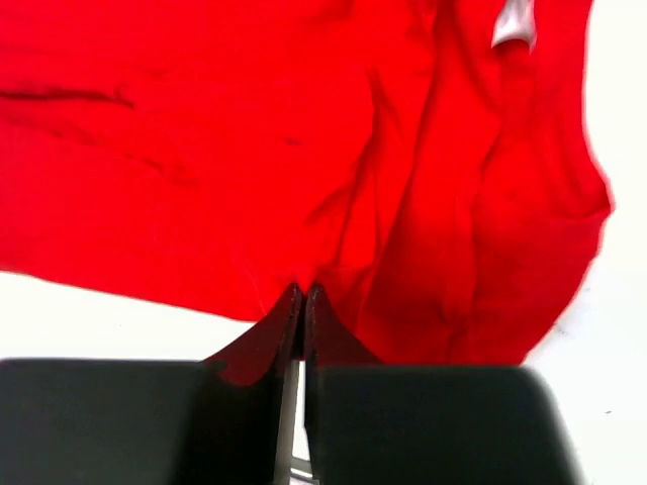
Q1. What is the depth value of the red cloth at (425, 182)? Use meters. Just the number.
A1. 0.206

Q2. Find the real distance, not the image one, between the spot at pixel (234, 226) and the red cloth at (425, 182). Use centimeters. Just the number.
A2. 11.1

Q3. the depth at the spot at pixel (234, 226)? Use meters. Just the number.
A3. 0.233

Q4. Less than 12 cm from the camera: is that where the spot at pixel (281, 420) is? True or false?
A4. True

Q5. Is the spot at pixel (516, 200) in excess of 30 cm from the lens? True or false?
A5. False

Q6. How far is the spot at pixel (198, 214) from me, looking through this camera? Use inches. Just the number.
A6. 9.8

